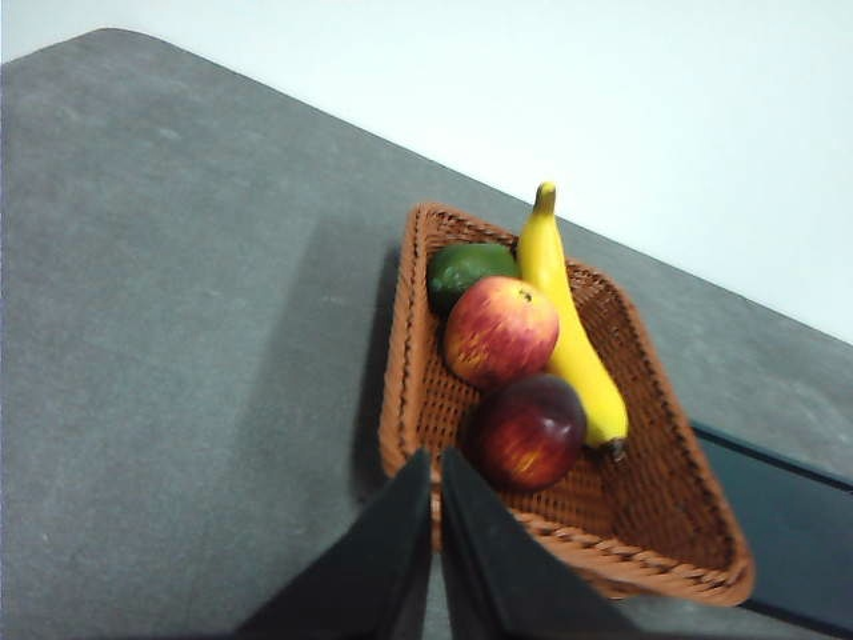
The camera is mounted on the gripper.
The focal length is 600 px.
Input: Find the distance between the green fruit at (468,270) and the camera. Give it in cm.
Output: It's about 42.0 centimeters away.
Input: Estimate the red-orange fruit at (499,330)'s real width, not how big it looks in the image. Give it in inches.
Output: roughly 2.6 inches
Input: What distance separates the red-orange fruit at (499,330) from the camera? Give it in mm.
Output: That's 361 millimeters.
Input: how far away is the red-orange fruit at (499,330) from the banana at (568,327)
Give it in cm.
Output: Roughly 8.5 centimeters in a straight line.
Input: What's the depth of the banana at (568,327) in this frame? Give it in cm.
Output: 42.6 centimeters or so.
